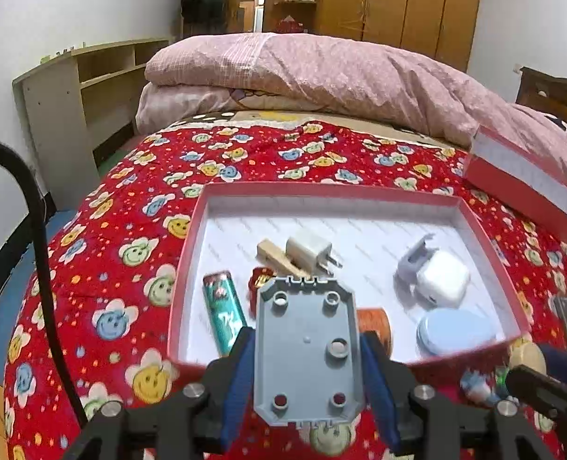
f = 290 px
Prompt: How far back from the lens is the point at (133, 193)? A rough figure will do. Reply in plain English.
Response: I'd estimate 33 cm.

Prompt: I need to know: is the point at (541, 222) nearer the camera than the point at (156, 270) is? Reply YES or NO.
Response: NO

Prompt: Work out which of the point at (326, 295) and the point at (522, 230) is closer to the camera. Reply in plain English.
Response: The point at (326, 295) is closer.

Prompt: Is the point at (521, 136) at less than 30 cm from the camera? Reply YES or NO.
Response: NO

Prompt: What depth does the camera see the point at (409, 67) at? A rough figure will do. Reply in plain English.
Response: 64 cm from the camera.

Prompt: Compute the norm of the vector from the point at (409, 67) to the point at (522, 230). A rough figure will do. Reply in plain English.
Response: Approximately 55 cm.

